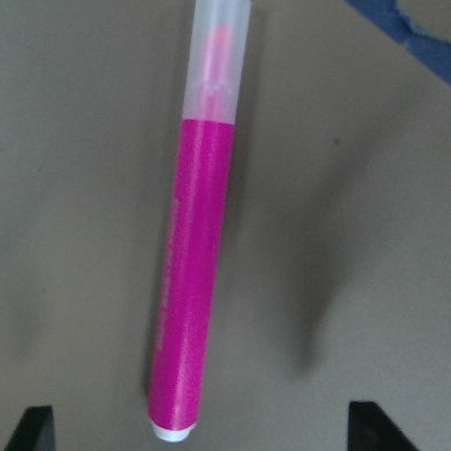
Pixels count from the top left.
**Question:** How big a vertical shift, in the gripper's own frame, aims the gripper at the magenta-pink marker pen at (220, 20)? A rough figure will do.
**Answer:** up: 12 cm

